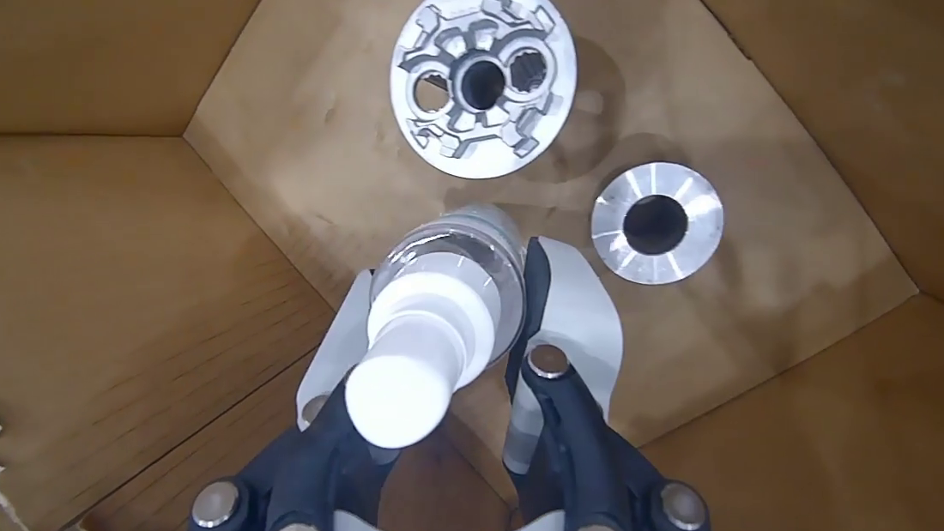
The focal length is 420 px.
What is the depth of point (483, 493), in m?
0.231
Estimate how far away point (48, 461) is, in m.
0.110
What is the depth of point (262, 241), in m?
0.225
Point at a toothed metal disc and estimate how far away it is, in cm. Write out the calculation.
Location: (488, 145)
Edge pixels: (390, 76), (577, 76)
Size in pixels = 577 - 390 = 187 px
True size: about 6.0 cm
Distance from the camera = focal length * true size / size in pixels = 420 * 6.0 / 187 = 13.5 cm
